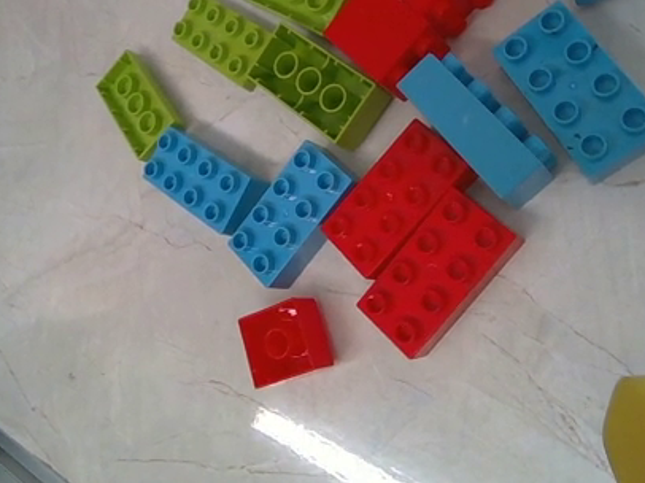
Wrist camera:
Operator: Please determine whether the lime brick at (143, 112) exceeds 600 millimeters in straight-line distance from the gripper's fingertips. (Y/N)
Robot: N
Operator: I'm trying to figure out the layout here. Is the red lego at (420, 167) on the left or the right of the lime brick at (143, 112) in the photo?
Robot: Right
